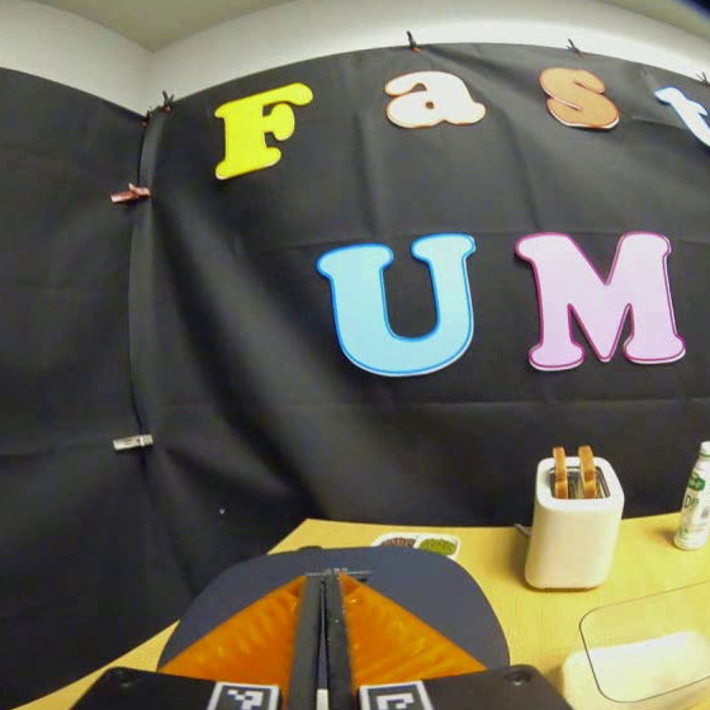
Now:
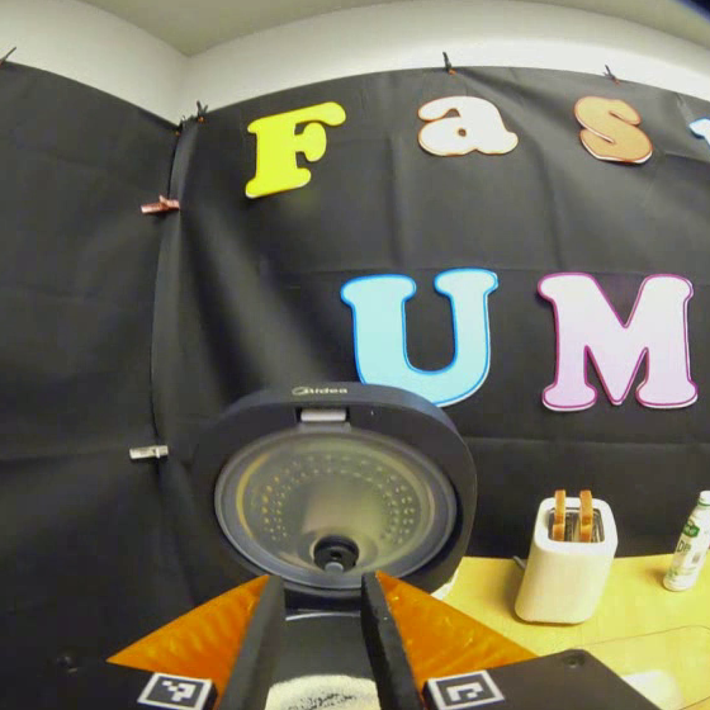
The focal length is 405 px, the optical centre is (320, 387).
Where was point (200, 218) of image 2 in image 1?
[172, 203]
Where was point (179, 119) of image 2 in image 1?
[146, 110]
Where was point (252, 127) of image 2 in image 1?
[220, 111]
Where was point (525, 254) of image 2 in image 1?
[501, 217]
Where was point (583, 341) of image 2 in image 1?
[566, 300]
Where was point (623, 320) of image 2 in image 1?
[604, 277]
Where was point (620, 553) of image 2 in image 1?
[626, 512]
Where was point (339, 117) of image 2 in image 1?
[306, 97]
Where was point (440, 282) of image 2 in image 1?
[417, 248]
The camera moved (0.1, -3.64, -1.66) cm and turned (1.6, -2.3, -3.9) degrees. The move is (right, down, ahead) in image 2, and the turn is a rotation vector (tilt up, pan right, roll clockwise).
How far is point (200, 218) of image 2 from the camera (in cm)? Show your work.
In image 1: (172, 203)
Lens distortion: too large to triangulate
Depth ~ 98.6 cm
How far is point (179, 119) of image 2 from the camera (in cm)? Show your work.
In image 1: (146, 110)
Lens distortion: too large to triangulate
Depth ~ 102.8 cm
